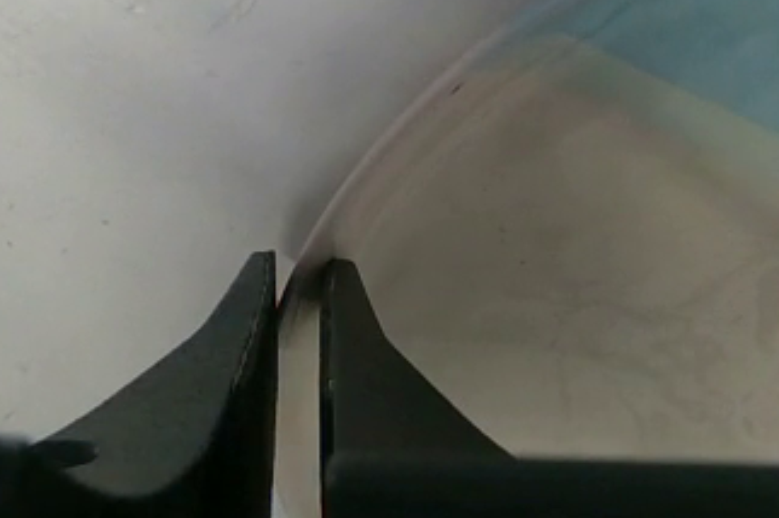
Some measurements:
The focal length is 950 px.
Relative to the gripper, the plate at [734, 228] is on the right.
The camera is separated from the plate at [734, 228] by 6 in.
